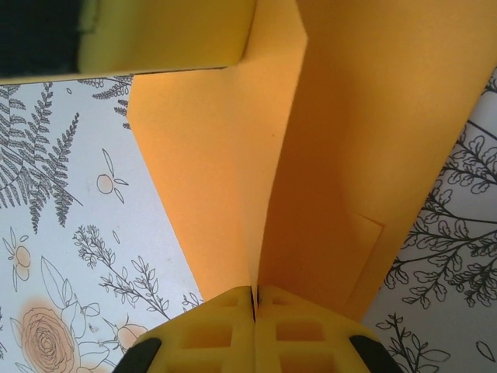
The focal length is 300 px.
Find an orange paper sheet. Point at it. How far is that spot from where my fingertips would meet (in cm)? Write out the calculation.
Where the fingertips would meet: pixel (254, 301), depth ≈ 9.3 cm
Orange paper sheet: pixel (304, 151), depth ≈ 8.4 cm
Ahead = object depth - fingertip depth = 8.4 - 9.3 = -0.9 cm
Right of the fingertips ≈ 1.4 cm
Down from the fingertips ≈ -4.5 cm
Straight-line distance = sqrt(ahead^2 + right^2 + down^2) = sqrt((-0.9)^2 + 1.4^2 + (-4.5)^2) = 4.8 cm
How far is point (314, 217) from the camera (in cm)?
8.7
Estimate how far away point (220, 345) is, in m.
0.071
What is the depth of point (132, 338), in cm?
12.4
